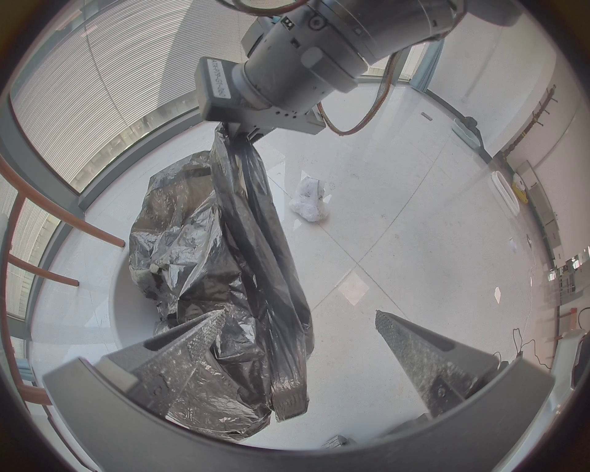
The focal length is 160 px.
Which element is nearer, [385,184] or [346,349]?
[346,349]

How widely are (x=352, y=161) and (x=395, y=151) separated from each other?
0.266 meters

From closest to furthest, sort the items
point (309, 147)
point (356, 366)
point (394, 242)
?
point (356, 366) → point (394, 242) → point (309, 147)

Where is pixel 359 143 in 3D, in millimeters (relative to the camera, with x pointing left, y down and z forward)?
(-288, -417, 620)

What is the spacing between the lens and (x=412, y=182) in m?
0.540

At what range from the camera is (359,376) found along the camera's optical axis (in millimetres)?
302

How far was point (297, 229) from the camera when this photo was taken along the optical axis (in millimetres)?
448

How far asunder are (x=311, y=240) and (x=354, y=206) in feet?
0.613

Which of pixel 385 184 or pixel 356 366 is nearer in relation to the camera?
pixel 356 366

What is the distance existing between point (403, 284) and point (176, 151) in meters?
0.976

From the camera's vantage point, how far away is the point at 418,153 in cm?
62.1

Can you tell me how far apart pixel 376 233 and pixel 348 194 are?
0.154 metres

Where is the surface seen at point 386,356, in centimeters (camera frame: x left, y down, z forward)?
(-23.8, 31.4, 32.1)

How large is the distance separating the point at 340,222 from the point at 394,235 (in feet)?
0.592

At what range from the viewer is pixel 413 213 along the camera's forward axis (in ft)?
1.595

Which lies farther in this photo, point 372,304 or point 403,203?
point 403,203

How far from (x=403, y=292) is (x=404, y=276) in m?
0.047

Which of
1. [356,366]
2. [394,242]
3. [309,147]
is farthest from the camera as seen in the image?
[309,147]

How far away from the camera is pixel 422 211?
0.491m

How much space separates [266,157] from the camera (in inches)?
21.57

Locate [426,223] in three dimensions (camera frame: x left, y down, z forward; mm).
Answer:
(-468, -45, 473)

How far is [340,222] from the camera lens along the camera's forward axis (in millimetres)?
465

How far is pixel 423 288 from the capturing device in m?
0.390
